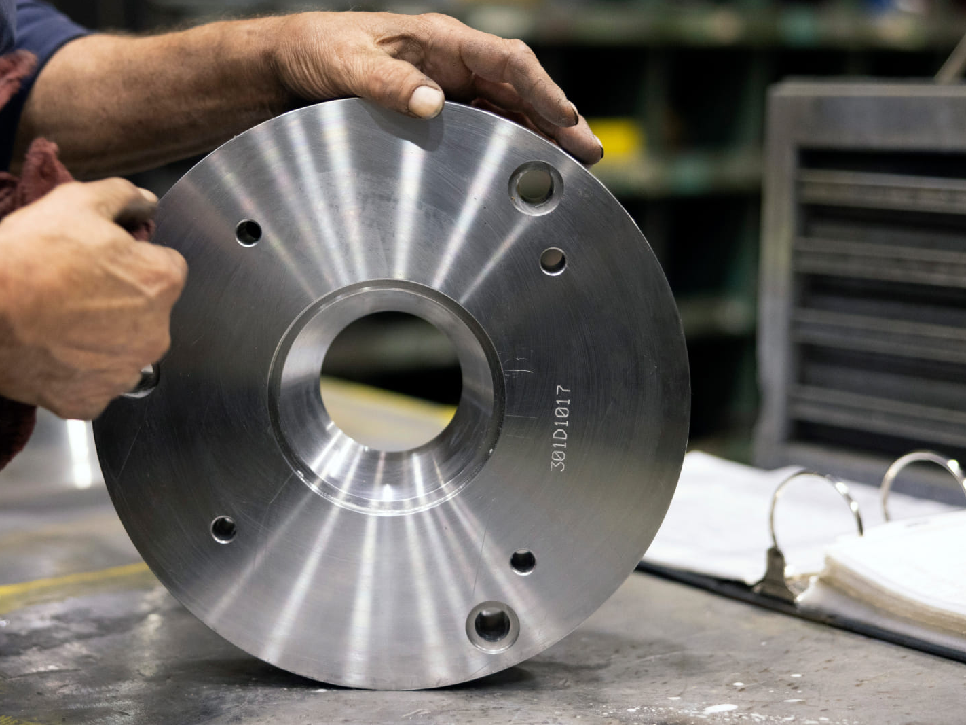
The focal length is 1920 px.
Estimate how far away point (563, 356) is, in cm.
99.0
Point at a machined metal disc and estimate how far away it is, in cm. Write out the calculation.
Pixel: (434, 503)
Edge pixels: (317, 677), (486, 112)
Span in the image = sqrt((486 - 317)^2 + (677 - 112)^2) = 590 px
Physical span ≈ 30.6 cm
Depth = focal length * physical span / span in the image = 1920 * 30.6 / 590 = 99.6 cm
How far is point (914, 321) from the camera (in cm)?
141.7
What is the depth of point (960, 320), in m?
1.39
